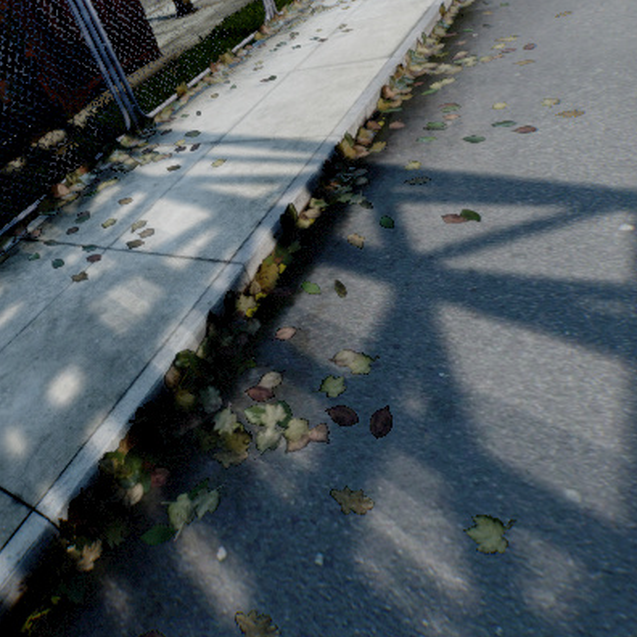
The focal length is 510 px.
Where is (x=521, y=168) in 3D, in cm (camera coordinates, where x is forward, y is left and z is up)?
(398, -149, 115)

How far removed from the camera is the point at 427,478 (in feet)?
8.19

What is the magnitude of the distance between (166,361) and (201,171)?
2518 millimetres

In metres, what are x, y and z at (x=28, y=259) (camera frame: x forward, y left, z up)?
(4.49, 2.74, 0.55)

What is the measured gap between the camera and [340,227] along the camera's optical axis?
13.1 feet

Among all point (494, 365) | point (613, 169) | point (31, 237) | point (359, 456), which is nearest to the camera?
point (359, 456)

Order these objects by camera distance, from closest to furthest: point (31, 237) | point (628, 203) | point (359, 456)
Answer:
point (359, 456), point (628, 203), point (31, 237)

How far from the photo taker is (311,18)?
8.15 metres

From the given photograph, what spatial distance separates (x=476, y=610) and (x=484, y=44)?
5794mm

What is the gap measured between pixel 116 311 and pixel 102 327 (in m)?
0.16

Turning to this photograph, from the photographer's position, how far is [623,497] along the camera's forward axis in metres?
2.29

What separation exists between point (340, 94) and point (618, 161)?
2.80m

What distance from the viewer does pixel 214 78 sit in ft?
22.6

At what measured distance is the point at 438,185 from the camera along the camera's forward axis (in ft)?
13.4

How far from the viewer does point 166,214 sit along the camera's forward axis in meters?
4.43

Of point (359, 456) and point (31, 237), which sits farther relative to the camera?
point (31, 237)

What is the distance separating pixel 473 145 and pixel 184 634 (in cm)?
392

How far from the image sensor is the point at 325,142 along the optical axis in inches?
184

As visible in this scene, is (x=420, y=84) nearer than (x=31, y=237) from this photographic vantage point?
No

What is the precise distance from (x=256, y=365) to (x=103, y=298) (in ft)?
4.67

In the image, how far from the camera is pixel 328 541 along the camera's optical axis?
2392 mm

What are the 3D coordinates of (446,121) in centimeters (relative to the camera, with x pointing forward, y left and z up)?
(478, -117, 185)

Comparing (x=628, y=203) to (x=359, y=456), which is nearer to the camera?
(x=359, y=456)
